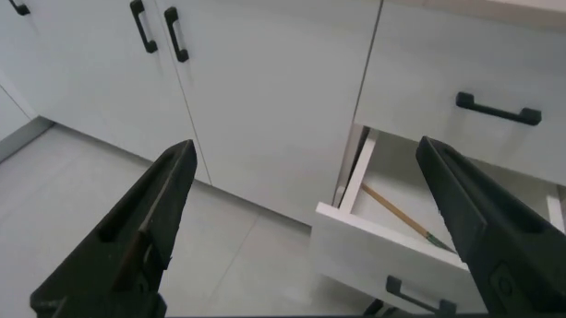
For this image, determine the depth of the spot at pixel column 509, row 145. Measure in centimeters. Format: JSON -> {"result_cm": 41.0}
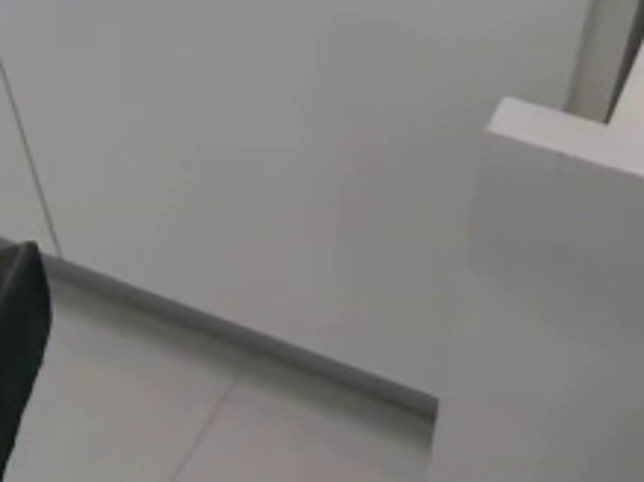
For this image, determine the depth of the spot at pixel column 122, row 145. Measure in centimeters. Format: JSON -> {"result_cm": 61.4}
